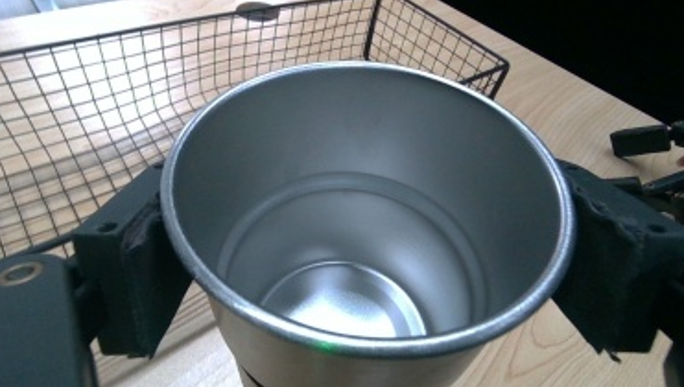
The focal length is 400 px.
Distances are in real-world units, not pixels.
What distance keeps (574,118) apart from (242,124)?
1.325 ft

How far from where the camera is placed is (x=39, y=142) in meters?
0.278

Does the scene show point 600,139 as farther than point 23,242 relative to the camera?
Yes

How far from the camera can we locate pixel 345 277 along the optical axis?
0.420 ft

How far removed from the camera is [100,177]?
26.6cm

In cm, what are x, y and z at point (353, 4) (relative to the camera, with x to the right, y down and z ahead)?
(1.4, -24.0, 50.2)

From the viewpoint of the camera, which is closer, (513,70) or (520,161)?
(520,161)

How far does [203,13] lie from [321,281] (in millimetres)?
410

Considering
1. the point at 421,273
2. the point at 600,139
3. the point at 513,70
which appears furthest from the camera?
the point at 513,70

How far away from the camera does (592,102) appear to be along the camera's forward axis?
1.410ft

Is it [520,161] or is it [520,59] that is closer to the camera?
[520,161]

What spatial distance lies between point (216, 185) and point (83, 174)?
0.223 metres

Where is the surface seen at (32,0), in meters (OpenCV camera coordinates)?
(-1.248, -0.776, 1.559)

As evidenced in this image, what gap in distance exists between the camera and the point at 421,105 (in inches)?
4.25

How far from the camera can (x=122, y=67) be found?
350 mm

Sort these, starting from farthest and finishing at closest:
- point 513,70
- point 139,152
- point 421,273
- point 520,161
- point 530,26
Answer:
point 530,26, point 513,70, point 139,152, point 421,273, point 520,161

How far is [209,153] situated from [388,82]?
50 millimetres

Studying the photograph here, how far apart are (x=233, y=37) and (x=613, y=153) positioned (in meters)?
0.388

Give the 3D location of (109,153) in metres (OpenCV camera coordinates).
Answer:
(-0.166, -0.028, 0.280)

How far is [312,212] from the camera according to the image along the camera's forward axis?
0.123m

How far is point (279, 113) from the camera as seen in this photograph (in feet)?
0.340

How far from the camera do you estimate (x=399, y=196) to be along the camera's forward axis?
122mm

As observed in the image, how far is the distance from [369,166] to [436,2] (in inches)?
20.06
